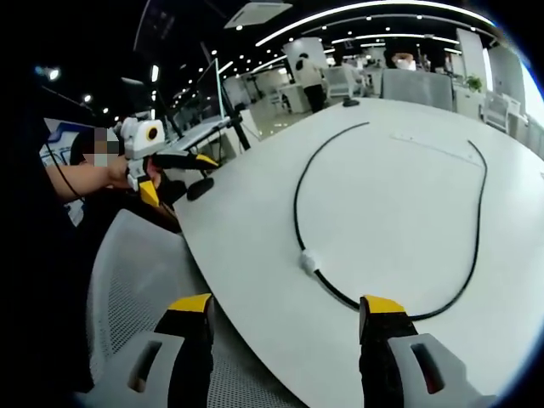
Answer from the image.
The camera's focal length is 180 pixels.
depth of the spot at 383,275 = 185 mm.
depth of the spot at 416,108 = 591 mm.
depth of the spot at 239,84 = 4546 mm.
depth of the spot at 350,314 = 167 mm.
